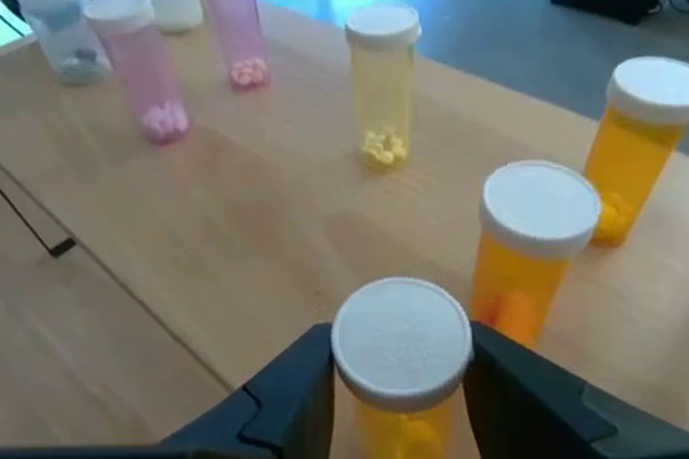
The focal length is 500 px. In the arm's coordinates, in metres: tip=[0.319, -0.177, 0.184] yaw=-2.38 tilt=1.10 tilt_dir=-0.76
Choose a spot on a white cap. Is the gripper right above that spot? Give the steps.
White cap: at (352, 357)
Where the gripper would land: (405, 342)
Offset right in the image ≈ -0.010 m
Offset up in the image ≈ -0.014 m
Image right, in the arm's axes = (cos(yaw), sin(yaw)) = (cos(-2.38), sin(-2.38)) = (-0.724, -0.690)
Image up, in the arm's axes = (-sin(yaw), cos(yaw)) = (0.690, -0.724)
Move = offset right × image right + offset up × image up = -0.010 × (-0.724, -0.690) + (-0.014) × (0.690, -0.724) = (-0.002, 0.017) m
Goal = tip + move = (0.319, -0.177) + (-0.002, 0.017) = (0.317, -0.160) m
Distance to move = √((-0.002)² + 0.017²) = 0.017 m
Lined up (within 0.02 m)? 0.017 < 0.02, so yes
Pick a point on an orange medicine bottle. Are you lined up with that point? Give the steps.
Orange medicine bottle: at (401, 372)
Where the gripper would land: (405, 342)
Offset right in the image ≈ -0.002 m
Offset up in the image ≈ -0.017 m
Image right, in the arm's axes = (cos(yaw), sin(yaw)) = (cos(-2.38), sin(-2.38)) = (-0.724, -0.690)
Image up, in the arm's axes = (-sin(yaw), cos(yaw)) = (0.690, -0.724)
Move = offset right × image right + offset up × image up = -0.002 × (-0.724, -0.690) + (-0.017) × (0.690, -0.724) = (-0.010, 0.014) m
Goal = tip + move = (0.319, -0.177) + (-0.010, 0.014) = (0.309, -0.163) m
Distance to move = √((-0.010)² + 0.014²) = 0.017 m
Lined up (within 0.02 m)? 0.017 < 0.02, so yes
